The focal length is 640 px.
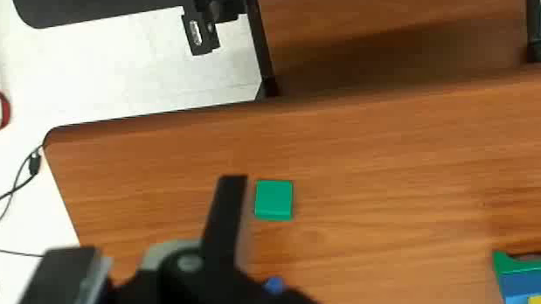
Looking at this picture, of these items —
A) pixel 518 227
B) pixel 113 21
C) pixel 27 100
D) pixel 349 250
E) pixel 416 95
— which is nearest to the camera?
pixel 416 95

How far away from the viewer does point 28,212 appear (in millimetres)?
1547

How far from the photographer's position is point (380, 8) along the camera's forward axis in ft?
3.646

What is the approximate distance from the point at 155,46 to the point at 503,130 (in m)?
0.935

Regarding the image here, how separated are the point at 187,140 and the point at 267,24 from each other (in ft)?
2.229

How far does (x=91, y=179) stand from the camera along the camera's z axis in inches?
21.98

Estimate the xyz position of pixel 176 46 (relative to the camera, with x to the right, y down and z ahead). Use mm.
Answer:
(-185, -211, 1288)

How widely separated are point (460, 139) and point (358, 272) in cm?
15.4

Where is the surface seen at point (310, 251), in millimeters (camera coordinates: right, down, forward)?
(35, 86, 558)

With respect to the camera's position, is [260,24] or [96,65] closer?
[260,24]

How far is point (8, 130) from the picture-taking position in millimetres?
1443

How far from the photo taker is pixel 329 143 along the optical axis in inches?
19.94

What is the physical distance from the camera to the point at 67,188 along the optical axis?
567mm

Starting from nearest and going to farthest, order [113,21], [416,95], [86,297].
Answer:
1. [86,297]
2. [416,95]
3. [113,21]

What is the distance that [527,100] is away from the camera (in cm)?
46.3

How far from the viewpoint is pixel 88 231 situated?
586 millimetres

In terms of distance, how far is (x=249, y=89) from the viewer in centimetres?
131.1

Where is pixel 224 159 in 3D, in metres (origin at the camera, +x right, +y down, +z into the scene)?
(-0.037, 0.006, 0.529)

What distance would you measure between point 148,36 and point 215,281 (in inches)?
48.29

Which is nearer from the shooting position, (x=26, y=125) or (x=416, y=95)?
(x=416, y=95)

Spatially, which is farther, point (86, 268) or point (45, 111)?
point (45, 111)

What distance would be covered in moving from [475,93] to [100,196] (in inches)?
12.76

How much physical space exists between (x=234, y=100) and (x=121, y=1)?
2.642ft
